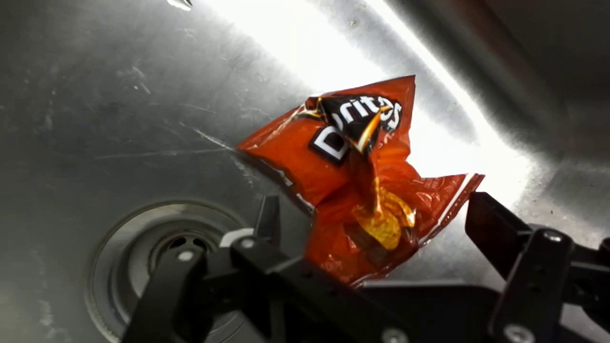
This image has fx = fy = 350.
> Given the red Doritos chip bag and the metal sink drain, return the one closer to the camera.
red Doritos chip bag
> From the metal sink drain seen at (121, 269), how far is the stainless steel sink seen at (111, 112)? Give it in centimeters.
10.9
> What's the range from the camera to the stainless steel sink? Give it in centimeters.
21.7
